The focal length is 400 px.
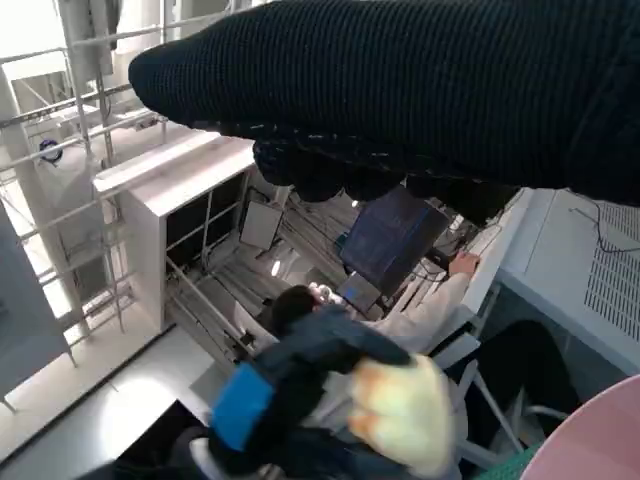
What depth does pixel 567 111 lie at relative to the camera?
58 mm

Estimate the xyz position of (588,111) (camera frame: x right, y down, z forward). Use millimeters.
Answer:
(38, -18, 56)

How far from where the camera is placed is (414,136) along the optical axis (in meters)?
0.07

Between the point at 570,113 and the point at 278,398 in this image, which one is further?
the point at 278,398

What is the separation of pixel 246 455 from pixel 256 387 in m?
0.04

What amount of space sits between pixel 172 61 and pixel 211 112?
1.3cm

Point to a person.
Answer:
[400, 321]

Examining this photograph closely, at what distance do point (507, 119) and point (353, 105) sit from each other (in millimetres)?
25

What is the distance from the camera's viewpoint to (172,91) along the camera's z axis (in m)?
0.08

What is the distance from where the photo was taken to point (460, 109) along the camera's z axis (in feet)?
0.21

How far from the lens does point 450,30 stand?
0.06 m

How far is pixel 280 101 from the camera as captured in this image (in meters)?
0.07

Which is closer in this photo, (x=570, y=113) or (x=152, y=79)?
(x=570, y=113)

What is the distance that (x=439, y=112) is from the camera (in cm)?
6.6

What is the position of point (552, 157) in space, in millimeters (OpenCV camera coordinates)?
(36, -13, 62)

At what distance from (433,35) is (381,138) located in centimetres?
1.8

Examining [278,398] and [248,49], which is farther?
[278,398]

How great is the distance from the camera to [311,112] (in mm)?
73
